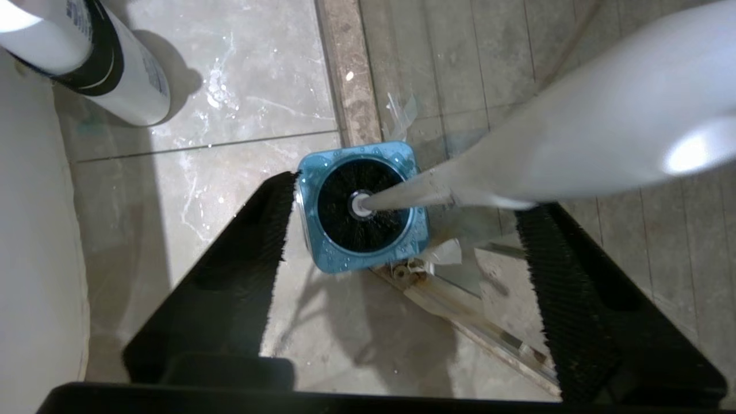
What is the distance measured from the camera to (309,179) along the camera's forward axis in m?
0.30

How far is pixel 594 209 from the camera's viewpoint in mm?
559

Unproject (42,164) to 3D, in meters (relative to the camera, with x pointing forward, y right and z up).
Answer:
(0.364, -0.324, 0.039)

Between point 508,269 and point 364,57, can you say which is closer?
point 508,269

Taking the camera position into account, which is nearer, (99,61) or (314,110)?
(99,61)

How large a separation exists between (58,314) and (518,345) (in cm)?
42.0

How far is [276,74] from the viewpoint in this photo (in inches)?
18.05

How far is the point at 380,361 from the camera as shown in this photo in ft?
1.61

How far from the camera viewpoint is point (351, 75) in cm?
43.5

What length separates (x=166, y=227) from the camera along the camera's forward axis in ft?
1.41

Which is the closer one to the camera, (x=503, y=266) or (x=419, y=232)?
(x=503, y=266)

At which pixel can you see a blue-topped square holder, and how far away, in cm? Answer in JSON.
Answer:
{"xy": [322, 259], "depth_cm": 30.6}

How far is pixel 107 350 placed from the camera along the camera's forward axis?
41.6 cm

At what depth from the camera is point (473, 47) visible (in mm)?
479

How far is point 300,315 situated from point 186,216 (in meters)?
0.18

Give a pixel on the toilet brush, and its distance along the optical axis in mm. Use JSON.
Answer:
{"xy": [361, 213], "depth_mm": 314}

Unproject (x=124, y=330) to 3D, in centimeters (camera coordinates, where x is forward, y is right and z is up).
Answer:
(42.1, -28.2, -14.4)

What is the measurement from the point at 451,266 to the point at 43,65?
32.1 centimetres

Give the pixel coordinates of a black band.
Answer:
[110, 75]

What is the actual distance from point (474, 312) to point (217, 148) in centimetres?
34.2
